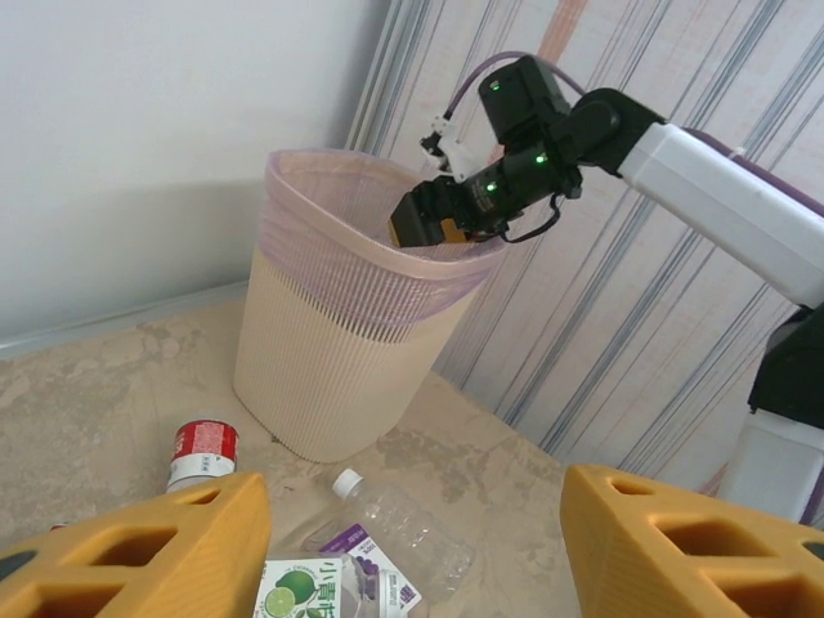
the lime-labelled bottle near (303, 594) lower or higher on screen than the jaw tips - Lower.
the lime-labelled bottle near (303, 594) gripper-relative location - Left: 8.6 cm; down: 31.3 cm; forward: 18.9 cm.
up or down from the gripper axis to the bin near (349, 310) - Down.
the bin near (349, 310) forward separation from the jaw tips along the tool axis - 36.6 cm.
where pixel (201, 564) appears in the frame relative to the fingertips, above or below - Below.
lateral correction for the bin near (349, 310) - Left.
